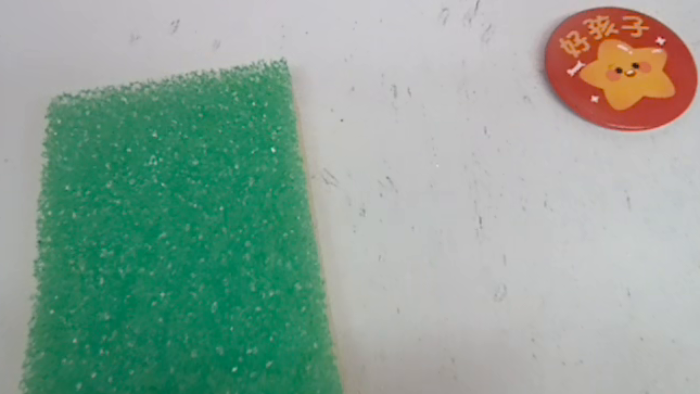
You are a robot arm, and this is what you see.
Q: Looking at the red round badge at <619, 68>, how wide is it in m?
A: 0.049
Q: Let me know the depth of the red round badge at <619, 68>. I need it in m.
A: 0.239
